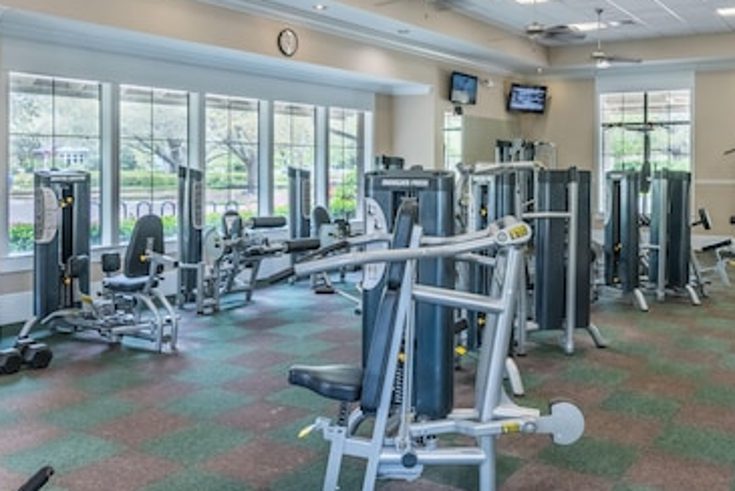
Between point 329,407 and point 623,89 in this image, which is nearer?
point 329,407

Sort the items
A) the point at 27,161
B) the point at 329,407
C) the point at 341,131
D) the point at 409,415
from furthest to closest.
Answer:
1. the point at 341,131
2. the point at 27,161
3. the point at 329,407
4. the point at 409,415

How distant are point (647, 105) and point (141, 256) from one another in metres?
9.46

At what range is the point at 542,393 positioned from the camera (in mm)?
4556

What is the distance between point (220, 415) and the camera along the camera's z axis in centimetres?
437

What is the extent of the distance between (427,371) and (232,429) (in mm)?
1251

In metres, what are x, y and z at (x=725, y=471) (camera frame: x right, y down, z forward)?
(1.70, 1.07, 3.35)

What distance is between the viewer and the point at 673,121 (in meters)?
11.9

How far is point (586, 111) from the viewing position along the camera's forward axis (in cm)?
1279

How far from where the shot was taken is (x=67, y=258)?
6.26m

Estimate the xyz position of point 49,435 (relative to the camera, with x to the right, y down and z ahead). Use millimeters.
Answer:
(-1641, 978, 4132)

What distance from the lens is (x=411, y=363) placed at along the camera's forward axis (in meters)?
3.20

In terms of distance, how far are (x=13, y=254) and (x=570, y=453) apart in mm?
5424

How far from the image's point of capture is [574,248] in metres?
5.51

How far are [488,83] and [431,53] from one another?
194cm

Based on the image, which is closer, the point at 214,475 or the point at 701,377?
the point at 214,475

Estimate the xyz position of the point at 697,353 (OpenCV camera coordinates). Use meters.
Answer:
(2.53, 0.83, 5.36)

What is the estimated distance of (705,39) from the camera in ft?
35.5

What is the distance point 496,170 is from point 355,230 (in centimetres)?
440

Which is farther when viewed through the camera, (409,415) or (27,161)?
(27,161)

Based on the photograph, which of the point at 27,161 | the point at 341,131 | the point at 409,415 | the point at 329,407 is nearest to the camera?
the point at 409,415

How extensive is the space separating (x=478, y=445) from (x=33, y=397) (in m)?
2.86

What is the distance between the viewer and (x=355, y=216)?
35.5 feet
